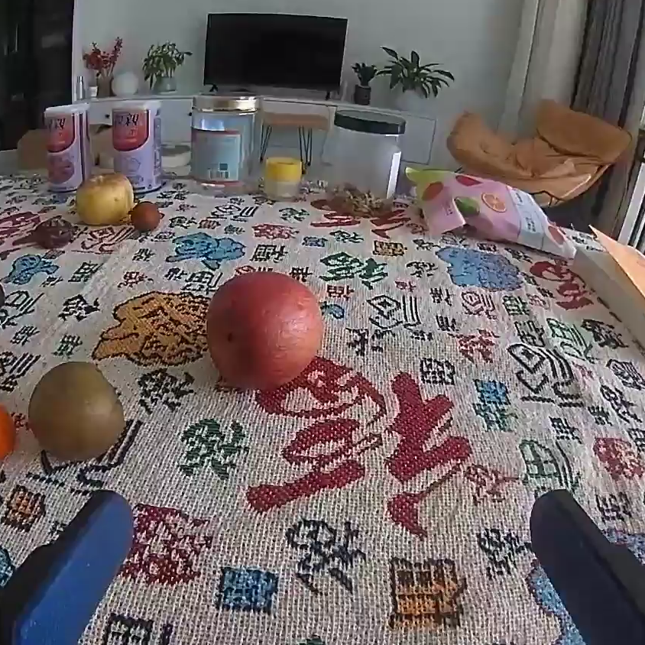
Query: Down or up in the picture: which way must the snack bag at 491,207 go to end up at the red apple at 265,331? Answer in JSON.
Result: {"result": "down"}
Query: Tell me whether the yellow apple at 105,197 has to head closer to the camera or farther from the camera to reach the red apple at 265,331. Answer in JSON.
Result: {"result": "closer"}
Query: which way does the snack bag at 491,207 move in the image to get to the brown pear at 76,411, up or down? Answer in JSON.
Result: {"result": "down"}
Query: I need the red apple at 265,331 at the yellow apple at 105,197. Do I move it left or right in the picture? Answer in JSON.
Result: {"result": "left"}
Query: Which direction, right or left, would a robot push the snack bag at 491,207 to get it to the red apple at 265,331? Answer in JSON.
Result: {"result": "left"}
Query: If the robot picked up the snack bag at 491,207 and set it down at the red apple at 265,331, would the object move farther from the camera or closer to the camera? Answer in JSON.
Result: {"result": "closer"}
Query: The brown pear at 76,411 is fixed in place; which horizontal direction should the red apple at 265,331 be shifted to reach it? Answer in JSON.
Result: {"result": "left"}
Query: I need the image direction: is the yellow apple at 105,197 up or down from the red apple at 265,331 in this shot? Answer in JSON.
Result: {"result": "up"}
